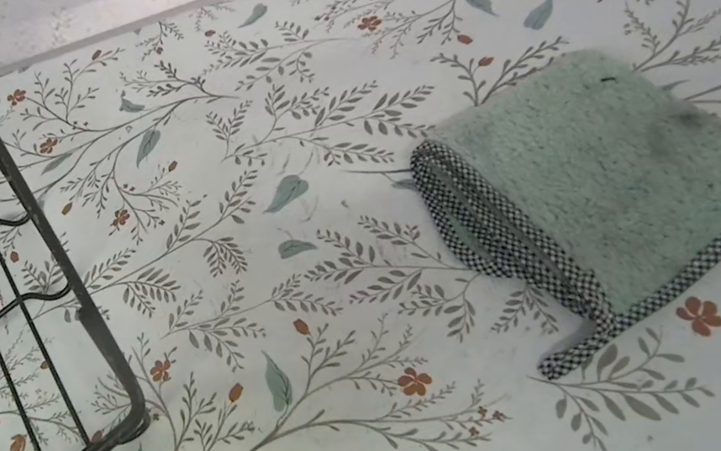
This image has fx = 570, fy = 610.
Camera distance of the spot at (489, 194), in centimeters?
Along the camera's viewing axis, the spot at (489, 194) is 32.9 cm out.

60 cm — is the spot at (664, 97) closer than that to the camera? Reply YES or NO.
YES

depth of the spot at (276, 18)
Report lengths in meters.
From where the picture was taken, the spot at (276, 18) is about 0.449 m away.

